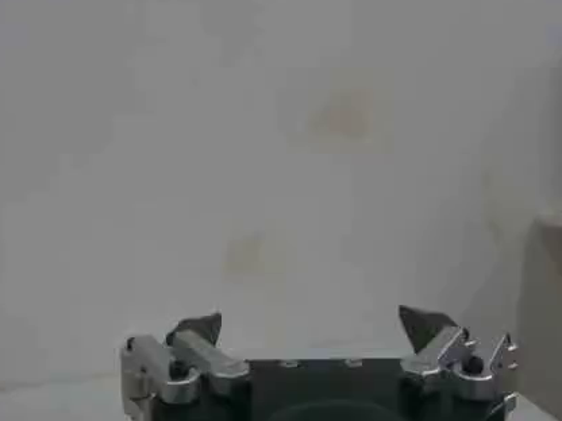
What's the range from the camera to the spot at (410, 209)? Report lengths in centimetres.
62.9 cm

What's the straight distance from the spot at (93, 367) over to the spot at (60, 165)? Report lengths in centimetres.
26.9 cm

Tell me the distance between the camera and the spot at (60, 165). Report lengths in centimetres.
56.6 cm

I need to know if the spot at (393, 231) is closer than 89 cm to the camera.
Yes

Tell me the distance between the spot at (393, 231) and the spot at (147, 15). Report lengths in centimetres.
43.8 cm

For this image, is the spot at (93, 367) less than 130 cm away from the camera?
Yes

what is distance of the spot at (360, 45) to the camera
Report lengths in centimetres.
60.5 cm

From this vantage point, how far off is the spot at (147, 15)? Report lengths in centimetres.
56.6 cm

